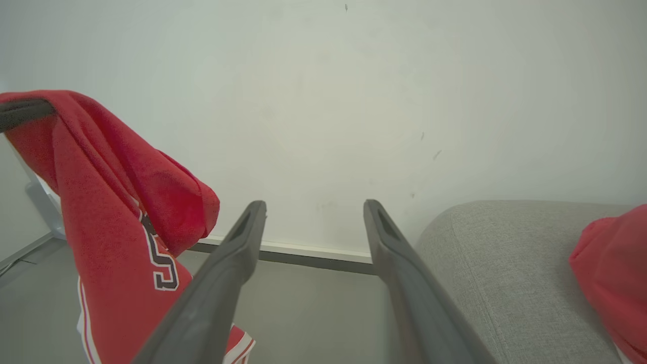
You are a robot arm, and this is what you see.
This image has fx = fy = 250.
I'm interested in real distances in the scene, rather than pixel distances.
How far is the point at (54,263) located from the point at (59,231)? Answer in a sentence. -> The point at (54,263) and the point at (59,231) sit about 10 cm from each other.
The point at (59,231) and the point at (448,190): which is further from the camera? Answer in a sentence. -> Of the point at (59,231) and the point at (448,190), the one sitting further away is the point at (59,231).
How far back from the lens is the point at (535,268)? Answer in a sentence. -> The point at (535,268) has a depth from the camera of 23 cm.
